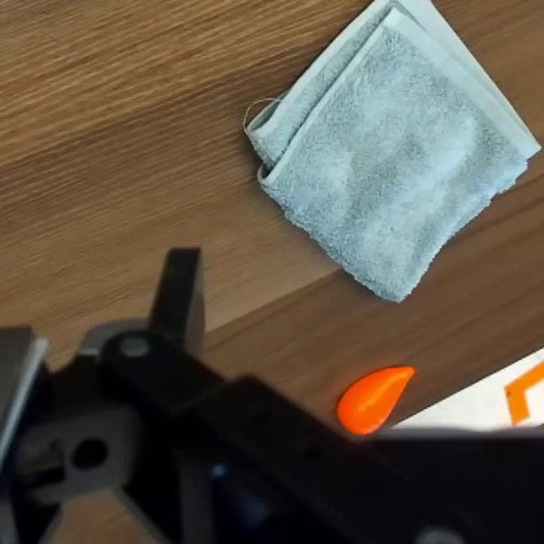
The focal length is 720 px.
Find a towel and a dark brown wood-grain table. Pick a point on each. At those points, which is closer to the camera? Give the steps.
Towel: at (404, 151), depth ~ 53.3 cm
Dark brown wood-grain table: at (25, 132), depth ~ 46.6 cm
Depths: 46.6 < 53.3
Answer: dark brown wood-grain table
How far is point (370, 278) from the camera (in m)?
0.563
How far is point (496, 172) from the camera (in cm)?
55.4
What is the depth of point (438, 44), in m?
0.512
